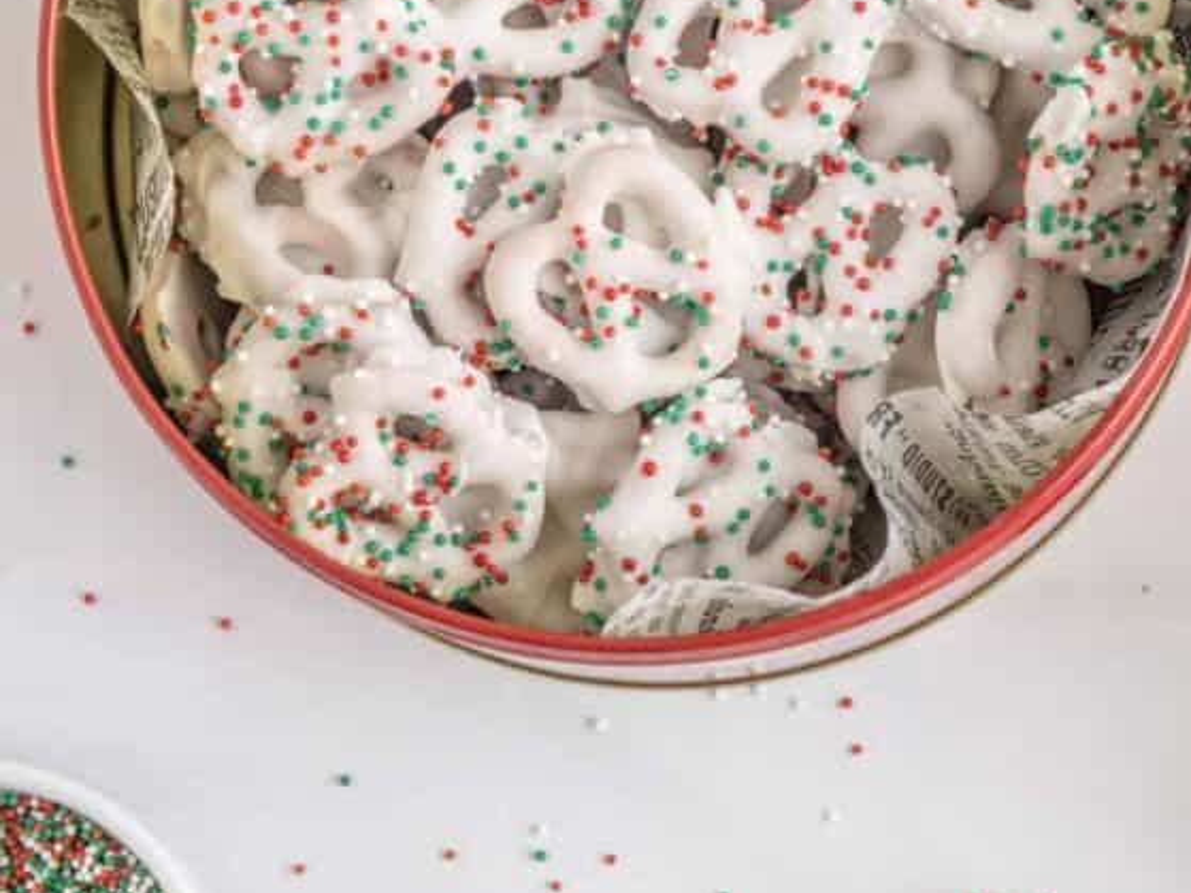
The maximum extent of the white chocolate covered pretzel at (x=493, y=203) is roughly 47 millimeters.
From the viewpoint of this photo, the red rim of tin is 562 millimeters away.
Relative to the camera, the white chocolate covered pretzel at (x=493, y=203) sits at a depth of 601 millimeters.
